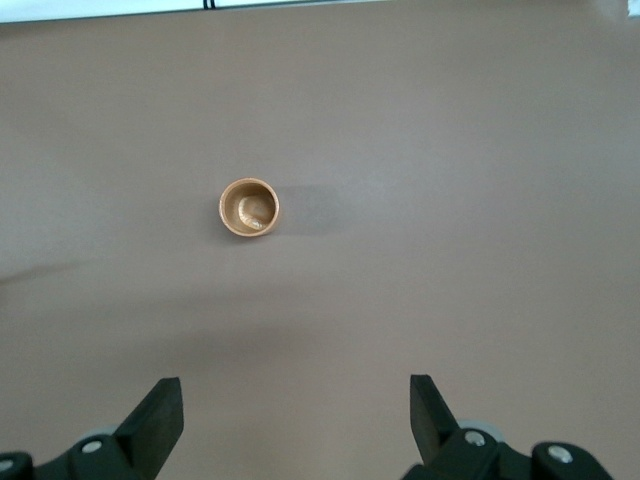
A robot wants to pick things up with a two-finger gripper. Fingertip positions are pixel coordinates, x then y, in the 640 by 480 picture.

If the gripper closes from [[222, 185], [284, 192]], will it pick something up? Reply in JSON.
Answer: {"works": true}

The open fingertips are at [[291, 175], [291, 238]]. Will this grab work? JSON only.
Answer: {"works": false, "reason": "slips"}

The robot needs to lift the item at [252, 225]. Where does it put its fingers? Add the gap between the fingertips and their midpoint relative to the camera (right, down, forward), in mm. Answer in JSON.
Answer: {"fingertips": [[241, 238], [245, 176]], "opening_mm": 90, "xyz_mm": [-114, -49, 560]}

